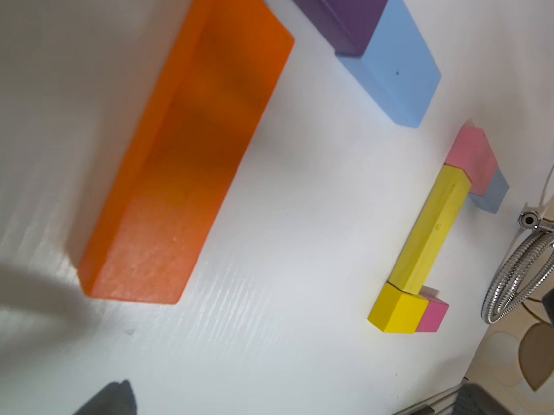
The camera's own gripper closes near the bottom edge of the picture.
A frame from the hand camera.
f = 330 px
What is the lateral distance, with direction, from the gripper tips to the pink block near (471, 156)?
Right 12.2 centimeters.
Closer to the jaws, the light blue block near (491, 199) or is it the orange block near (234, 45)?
The orange block.
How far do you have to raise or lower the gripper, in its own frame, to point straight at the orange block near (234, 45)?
Up 8.6 centimeters.
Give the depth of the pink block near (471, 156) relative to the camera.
22.8 centimeters.
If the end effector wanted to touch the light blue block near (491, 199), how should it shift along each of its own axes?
Right 17.1 centimeters, then down 3.1 centimeters, then forward 20.0 centimeters.
